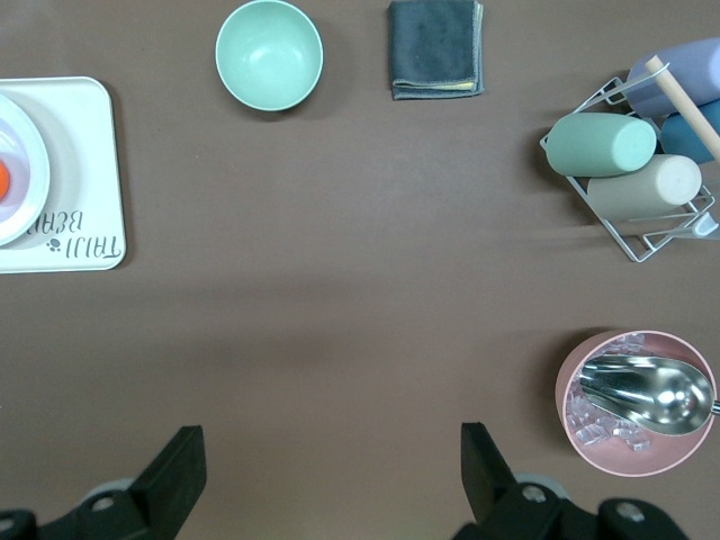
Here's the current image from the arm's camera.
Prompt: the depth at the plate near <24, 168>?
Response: 0.610 m

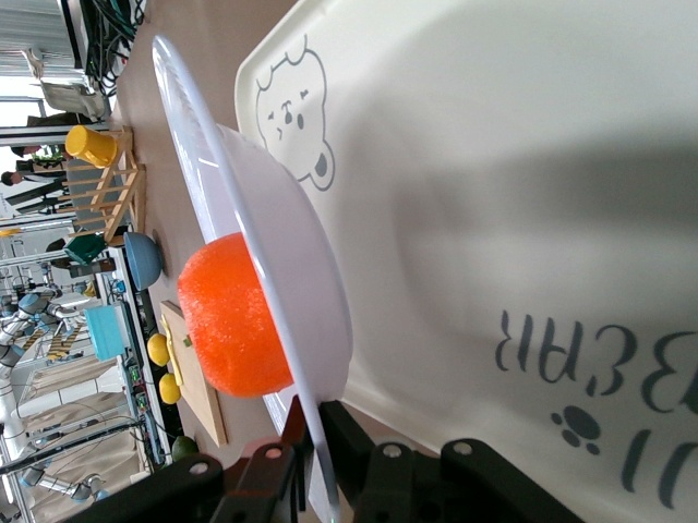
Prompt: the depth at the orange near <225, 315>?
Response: 0.161 m

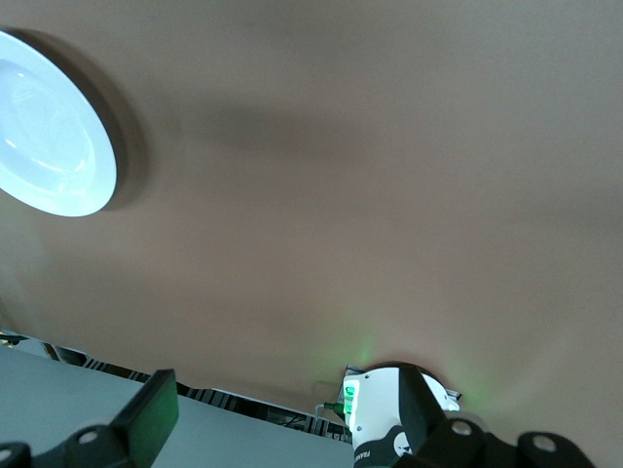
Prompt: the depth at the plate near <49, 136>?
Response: 0.445 m

